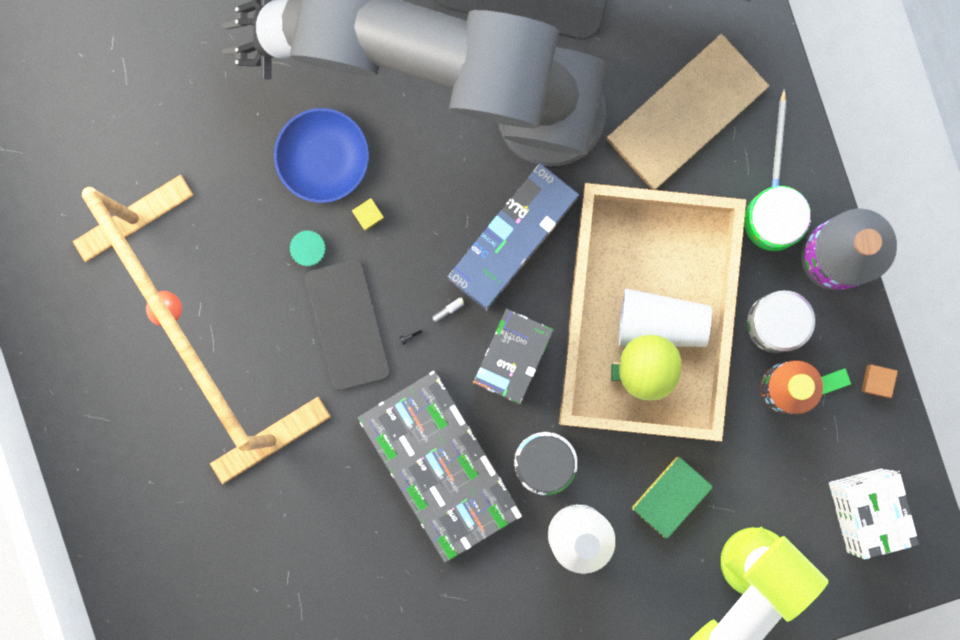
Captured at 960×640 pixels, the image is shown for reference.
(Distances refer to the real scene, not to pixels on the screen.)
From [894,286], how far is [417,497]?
1051 millimetres

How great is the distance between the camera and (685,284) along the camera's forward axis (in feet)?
11.972

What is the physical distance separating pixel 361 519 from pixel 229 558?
6.82 inches

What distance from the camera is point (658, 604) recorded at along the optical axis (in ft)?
11.941

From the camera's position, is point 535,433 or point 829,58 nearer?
point 535,433

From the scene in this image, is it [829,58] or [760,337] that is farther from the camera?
[829,58]

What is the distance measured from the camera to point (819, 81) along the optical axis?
4355 mm

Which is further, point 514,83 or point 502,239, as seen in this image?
point 502,239

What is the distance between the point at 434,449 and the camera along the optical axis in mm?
3614

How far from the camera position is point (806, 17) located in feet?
14.299

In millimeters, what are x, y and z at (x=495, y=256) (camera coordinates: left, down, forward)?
(-19, -78, 3562)

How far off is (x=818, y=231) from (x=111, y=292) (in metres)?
0.891

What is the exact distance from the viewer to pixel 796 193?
3.550 m

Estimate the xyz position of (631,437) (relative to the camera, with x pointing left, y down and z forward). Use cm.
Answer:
(-19.1, 14.8, 364.6)

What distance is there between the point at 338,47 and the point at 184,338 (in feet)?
1.248

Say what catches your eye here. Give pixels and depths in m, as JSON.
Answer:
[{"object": "box", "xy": [687, 112], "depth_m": 3.628}, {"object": "cap", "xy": [307, 248], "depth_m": 3.634}]

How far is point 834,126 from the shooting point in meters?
4.353

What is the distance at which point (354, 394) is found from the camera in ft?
11.969
